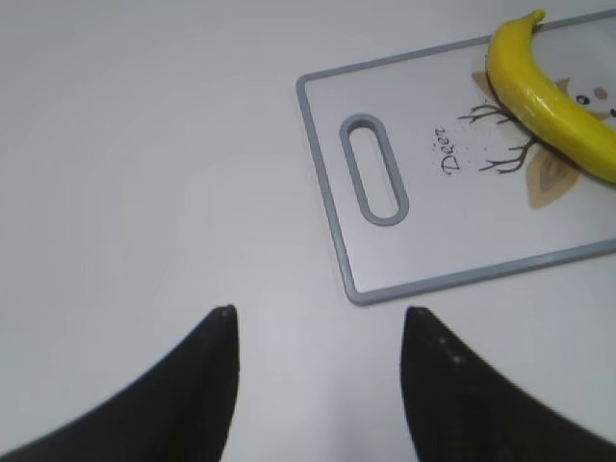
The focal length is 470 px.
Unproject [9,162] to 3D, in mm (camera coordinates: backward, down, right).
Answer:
(-432, -49, -273)

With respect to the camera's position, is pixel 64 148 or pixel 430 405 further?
pixel 64 148

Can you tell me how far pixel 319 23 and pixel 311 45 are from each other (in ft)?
0.092

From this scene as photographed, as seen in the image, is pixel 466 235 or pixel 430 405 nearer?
pixel 430 405

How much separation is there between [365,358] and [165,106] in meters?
0.288

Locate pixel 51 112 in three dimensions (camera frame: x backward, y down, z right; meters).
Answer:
(-0.450, -0.098, -0.245)

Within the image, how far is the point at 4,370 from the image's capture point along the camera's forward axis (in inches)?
14.10

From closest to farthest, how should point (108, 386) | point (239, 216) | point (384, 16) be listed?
point (108, 386) < point (239, 216) < point (384, 16)

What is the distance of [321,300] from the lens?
0.361m

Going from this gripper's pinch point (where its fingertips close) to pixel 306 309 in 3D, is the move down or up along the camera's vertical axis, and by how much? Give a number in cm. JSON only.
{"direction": "down", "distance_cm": 3.9}

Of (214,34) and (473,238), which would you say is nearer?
(473,238)

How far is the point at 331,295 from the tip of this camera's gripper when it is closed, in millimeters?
244

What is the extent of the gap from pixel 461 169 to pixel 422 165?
3.2 cm

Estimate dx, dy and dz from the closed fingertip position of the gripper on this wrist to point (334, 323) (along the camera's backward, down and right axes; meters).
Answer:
(-0.233, 0.048, 0.016)

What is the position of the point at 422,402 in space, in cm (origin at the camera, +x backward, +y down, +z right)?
(-10.1, 4.0, 2.4)

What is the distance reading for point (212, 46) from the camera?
46.7 cm

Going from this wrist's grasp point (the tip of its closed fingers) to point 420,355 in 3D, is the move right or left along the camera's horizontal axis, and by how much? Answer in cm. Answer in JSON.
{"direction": "right", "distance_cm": 2.1}

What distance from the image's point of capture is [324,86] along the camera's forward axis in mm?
432

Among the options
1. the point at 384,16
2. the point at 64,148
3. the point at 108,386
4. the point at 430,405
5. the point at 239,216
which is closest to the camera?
the point at 430,405

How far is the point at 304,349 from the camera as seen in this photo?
1.140 feet

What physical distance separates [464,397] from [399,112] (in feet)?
1.185

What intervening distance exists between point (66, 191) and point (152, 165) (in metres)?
0.076

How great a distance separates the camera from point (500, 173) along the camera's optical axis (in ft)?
1.260

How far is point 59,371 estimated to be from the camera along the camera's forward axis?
355mm

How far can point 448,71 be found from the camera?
1.398 ft

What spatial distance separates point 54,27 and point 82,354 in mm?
341

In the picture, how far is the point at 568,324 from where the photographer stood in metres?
0.342
